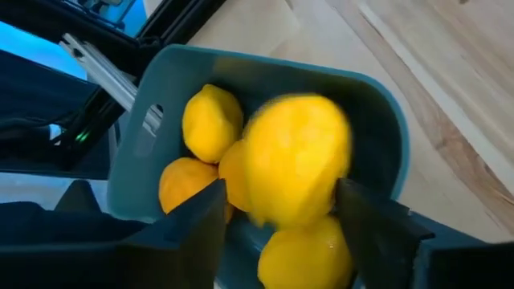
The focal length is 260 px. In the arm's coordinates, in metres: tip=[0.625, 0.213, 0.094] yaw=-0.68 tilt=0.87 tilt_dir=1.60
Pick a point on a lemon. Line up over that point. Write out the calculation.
Lemon: at (297, 168)
Spot straight below the gripper: (287, 188)
Error right in the picture ~ 0.007 m
Error up in the picture ~ 0.008 m
Picture right, in the arm's axes = (cos(yaw), sin(yaw)) = (cos(-0.68), sin(-0.68)) = (0.778, -0.629)
Picture up, in the arm's axes = (-sin(yaw), cos(yaw)) = (0.629, 0.778)
Move = error right * picture right + error up * picture up = 0.007 * (0.778, -0.629) + 0.008 * (0.629, 0.778) = (0.010, 0.002) m
New position = tip + move = (0.625, 0.213) + (0.010, 0.002) = (0.635, 0.215) m
Length of the move = sqrt(0.010**2 + 0.002**2) = 0.010 m
Lined up already (within 0.02 m)? 0.010 < 0.02, so yes
